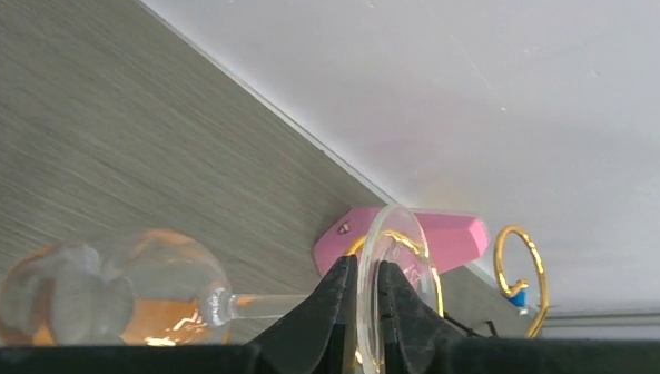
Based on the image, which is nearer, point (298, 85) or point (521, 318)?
point (298, 85)

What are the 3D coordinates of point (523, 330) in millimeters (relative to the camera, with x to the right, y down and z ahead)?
(416, 307, 988)

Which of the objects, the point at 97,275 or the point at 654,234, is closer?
the point at 97,275

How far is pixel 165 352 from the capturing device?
35 mm

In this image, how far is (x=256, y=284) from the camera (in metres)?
0.528

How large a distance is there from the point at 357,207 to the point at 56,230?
1.237 feet

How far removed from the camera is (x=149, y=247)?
441 mm

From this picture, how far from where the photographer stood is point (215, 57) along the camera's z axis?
559mm

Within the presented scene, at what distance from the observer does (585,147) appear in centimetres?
56.0

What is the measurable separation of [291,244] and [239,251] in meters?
0.074

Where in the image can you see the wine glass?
(124,298)

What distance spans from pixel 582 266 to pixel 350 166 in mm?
487

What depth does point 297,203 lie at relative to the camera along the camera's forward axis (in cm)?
59.5

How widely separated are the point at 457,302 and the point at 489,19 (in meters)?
0.528

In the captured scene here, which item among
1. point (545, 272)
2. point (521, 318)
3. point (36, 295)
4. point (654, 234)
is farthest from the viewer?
point (521, 318)

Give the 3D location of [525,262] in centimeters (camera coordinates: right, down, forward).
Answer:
(36.3, 13.9, 85.8)

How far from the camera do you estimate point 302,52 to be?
53.2 centimetres

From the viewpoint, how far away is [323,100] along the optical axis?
592 mm
